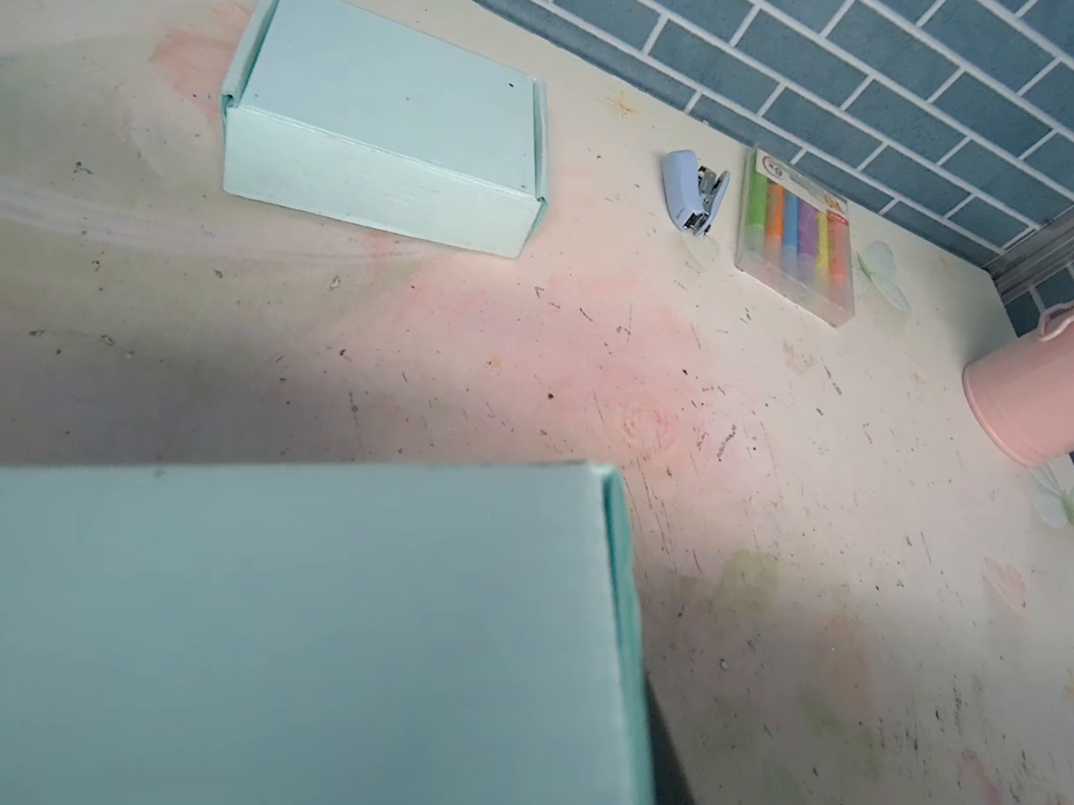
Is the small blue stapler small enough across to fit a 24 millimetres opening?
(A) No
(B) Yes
(A)
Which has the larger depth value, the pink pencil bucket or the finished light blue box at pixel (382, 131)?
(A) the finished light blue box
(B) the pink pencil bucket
(B)
